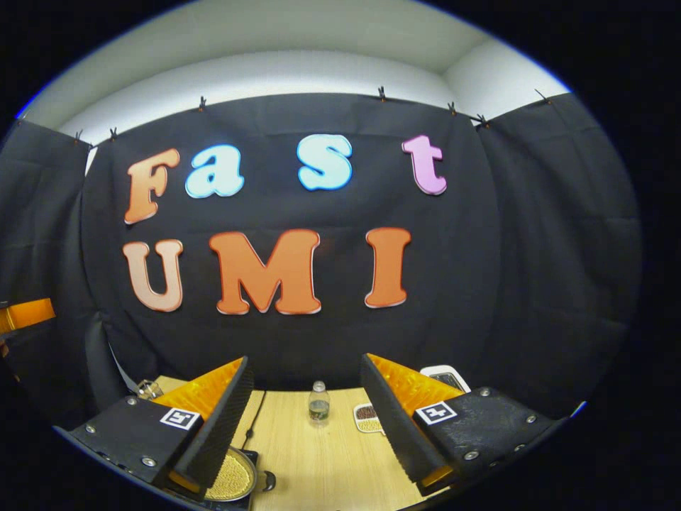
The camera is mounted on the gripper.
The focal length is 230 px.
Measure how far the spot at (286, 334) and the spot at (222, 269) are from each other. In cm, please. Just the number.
32.6
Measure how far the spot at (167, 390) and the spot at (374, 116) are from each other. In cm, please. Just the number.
138.8
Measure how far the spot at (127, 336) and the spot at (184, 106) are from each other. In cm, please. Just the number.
121.8
